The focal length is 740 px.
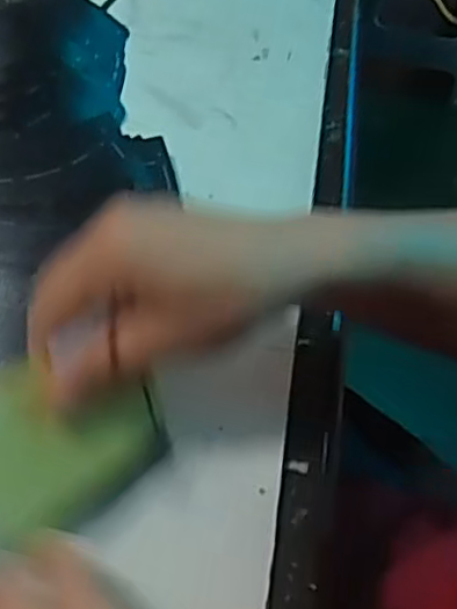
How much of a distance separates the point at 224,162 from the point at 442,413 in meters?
0.242

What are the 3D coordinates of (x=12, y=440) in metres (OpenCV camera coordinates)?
(-0.091, 0.057, 0.307)

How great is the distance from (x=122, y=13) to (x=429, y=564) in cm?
42.9

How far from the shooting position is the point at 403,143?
1522 millimetres

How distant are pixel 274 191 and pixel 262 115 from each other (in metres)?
0.069

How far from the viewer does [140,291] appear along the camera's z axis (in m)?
0.297

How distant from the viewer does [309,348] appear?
0.420m

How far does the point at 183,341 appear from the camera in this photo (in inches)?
11.91

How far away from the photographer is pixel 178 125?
491 millimetres

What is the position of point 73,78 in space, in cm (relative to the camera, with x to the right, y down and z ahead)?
(-10.1, -14.8, 46.4)

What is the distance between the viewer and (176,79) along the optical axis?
1.691ft

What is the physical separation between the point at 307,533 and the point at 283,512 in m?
0.014

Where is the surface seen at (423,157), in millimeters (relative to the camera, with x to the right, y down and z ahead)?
(388, -300, 1528)

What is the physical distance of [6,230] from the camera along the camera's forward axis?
398 millimetres

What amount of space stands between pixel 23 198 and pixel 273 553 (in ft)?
0.741

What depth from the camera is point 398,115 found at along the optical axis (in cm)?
154.4

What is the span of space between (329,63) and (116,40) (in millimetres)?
158

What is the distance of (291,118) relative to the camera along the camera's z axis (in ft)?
1.683
